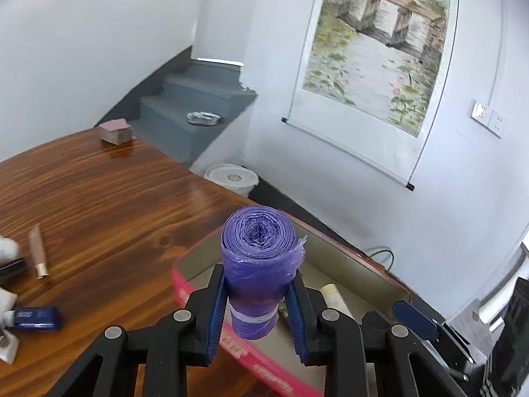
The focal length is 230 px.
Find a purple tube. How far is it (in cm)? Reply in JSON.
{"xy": [262, 251], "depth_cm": 9.1}
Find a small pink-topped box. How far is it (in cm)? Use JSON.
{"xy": [368, 289], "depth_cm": 28.2}
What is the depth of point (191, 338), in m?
0.067
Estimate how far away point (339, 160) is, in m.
1.123
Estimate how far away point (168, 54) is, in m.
1.588
